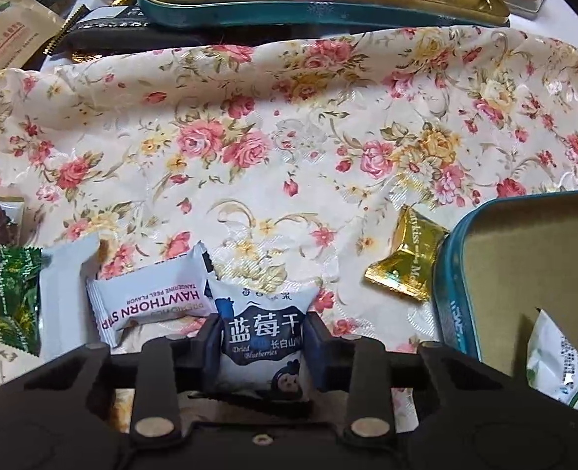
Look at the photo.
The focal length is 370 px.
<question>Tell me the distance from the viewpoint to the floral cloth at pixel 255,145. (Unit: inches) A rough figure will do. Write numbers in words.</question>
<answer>Eight inches</answer>
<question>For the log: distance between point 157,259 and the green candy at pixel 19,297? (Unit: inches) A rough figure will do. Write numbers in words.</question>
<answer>Three inches</answer>
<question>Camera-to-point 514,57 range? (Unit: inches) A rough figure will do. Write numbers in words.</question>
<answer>Nine inches</answer>
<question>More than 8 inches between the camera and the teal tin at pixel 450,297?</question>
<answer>No</answer>
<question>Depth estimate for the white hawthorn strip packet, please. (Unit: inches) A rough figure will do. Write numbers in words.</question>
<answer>Six inches</answer>
